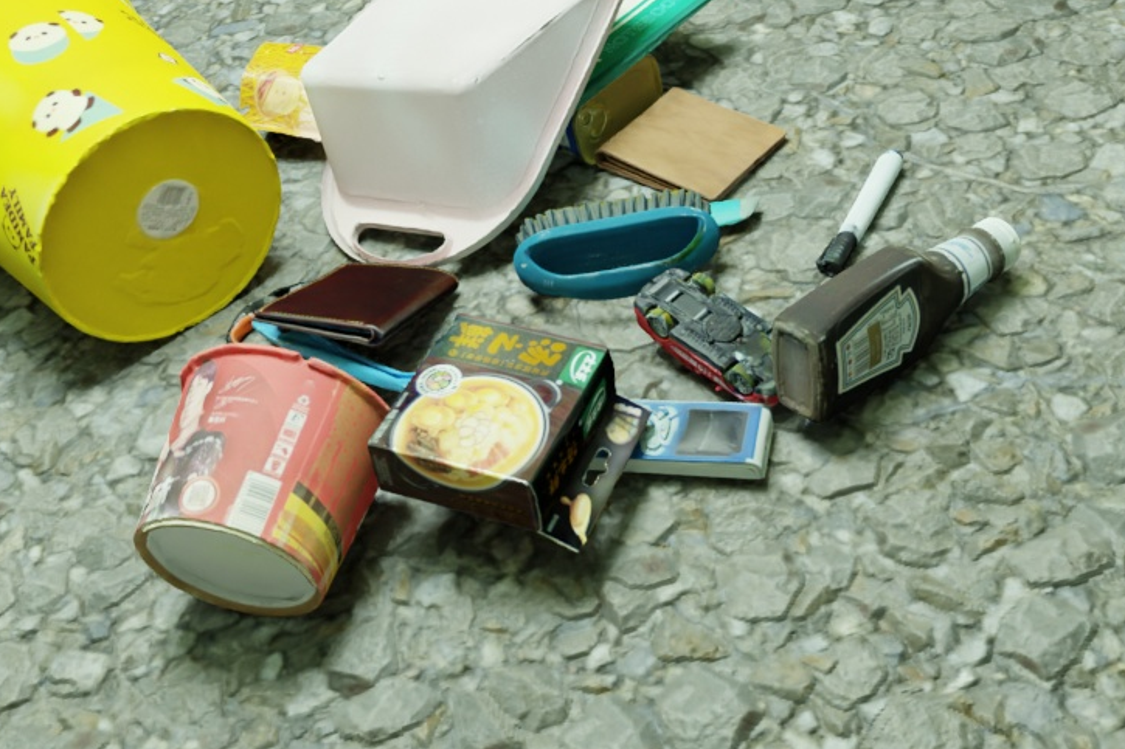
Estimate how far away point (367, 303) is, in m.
0.960
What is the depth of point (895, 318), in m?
0.853
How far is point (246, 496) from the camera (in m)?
0.758
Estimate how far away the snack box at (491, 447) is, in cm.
81.6
